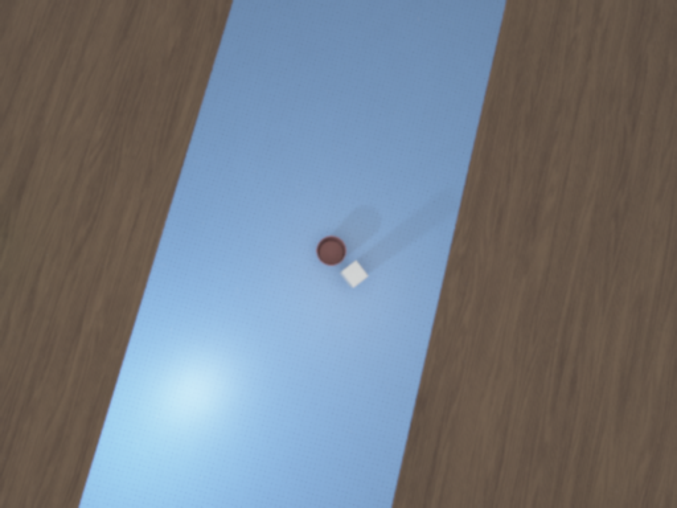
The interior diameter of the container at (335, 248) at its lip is 6 centimeters.
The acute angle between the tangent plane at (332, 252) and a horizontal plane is 1°.
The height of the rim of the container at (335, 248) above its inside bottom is 5 centimeters.
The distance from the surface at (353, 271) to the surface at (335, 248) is 14 centimeters.
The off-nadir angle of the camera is 5°.
